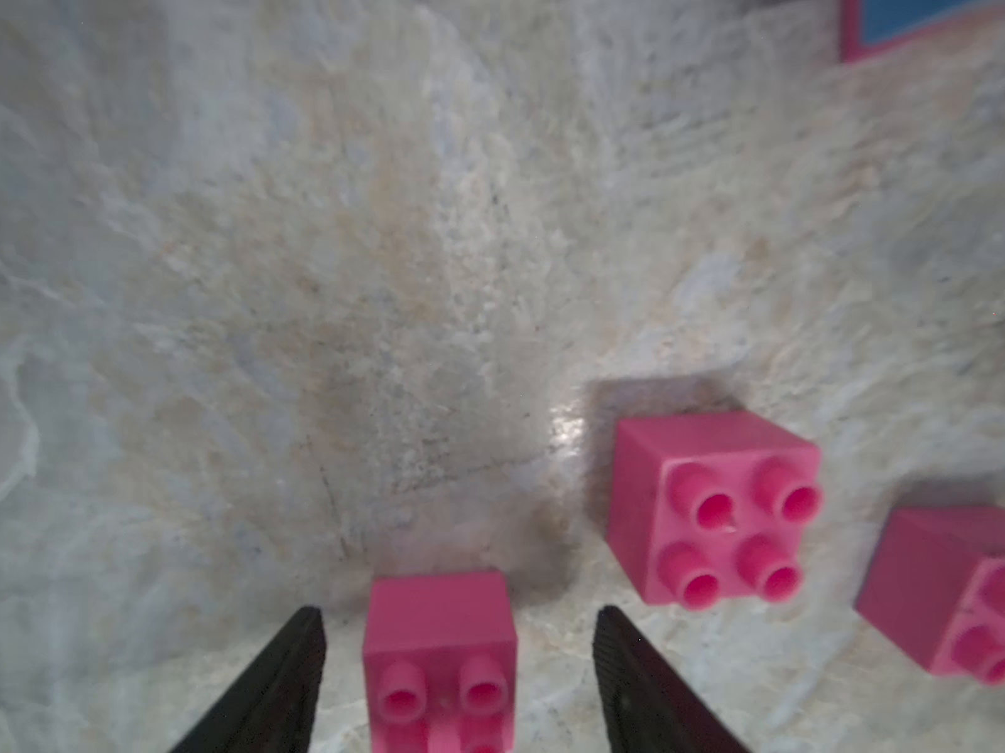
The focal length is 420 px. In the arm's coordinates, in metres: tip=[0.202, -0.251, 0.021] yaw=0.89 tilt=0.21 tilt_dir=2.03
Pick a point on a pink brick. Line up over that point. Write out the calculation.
Pink brick: at (440, 657)
Spot straight below the gripper: (461, 622)
Error right in the picture ≈ -0.005 m
Error up in the picture ≈ 0.002 m
Picture right, in the arm's axes = (cos(yaw), sin(yaw)) = (cos(0.89), sin(0.89)) = (0.629, 0.777)
Picture up, in the arm's axes = (-sin(yaw), cos(yaw)) = (-0.777, 0.629)
Move = error right × picture right + error up × picture up = -0.005 × (0.629, 0.777) + 0.002 × (-0.777, 0.629) = (-0.005, -0.003) m
Target = tip + move = (0.202, -0.251) + (-0.005, -0.003) = (0.197, -0.254) m
Length of the move = √((-0.005)² + (-0.003)²) = 0.006 m
Already lined up (within 0.02 m)? 0.006 < 0.02, so yes
